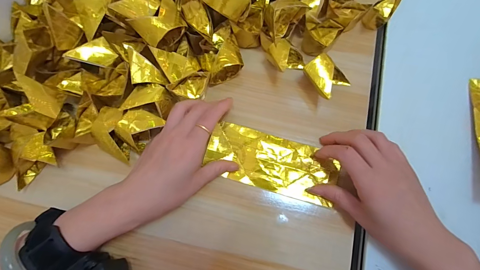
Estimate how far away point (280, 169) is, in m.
0.292
